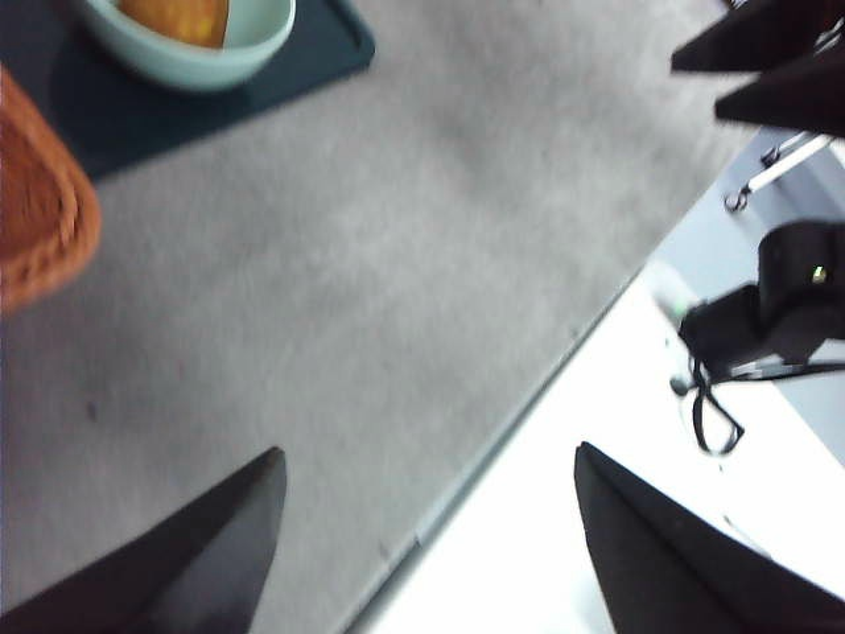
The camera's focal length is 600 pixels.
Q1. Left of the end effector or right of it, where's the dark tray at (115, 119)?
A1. The dark tray at (115, 119)? left.

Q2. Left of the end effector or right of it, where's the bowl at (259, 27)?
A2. The bowl at (259, 27)? left.

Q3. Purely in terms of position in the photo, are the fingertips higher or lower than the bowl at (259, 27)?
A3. The fingertips are lower in the photo.

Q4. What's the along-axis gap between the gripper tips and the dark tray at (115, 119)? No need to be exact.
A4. Something like 24cm.

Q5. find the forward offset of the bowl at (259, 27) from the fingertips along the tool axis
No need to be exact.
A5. It's 31cm.

